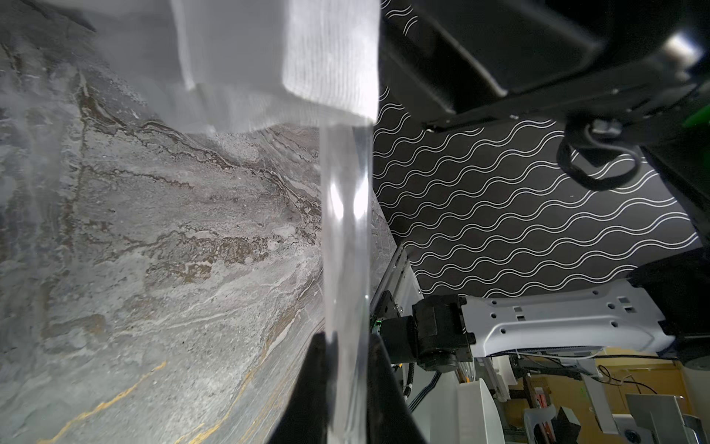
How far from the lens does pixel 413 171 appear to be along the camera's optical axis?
620mm

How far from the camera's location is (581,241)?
50.6 cm

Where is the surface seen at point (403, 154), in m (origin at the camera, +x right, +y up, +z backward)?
(0.136, 0.130, -0.619)

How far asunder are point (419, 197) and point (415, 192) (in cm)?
1.3

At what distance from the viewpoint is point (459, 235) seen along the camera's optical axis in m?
0.609

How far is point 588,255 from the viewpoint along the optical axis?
1.660ft

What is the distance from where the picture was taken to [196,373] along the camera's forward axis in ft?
0.630

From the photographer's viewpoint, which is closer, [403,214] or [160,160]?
[160,160]

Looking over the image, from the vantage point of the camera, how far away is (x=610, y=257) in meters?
0.492

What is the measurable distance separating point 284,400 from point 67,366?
0.564 ft

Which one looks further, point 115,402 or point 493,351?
point 493,351

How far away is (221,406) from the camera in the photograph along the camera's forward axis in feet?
0.656

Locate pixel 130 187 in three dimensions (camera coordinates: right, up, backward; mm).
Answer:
(-169, 17, -192)

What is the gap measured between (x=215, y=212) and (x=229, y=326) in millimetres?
102

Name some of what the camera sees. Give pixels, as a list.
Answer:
- clear test tube (346, 231)

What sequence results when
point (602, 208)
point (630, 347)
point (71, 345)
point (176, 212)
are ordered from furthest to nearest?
point (602, 208) > point (630, 347) > point (176, 212) > point (71, 345)

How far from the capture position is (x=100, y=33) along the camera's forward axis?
205mm

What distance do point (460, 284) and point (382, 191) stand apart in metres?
0.303
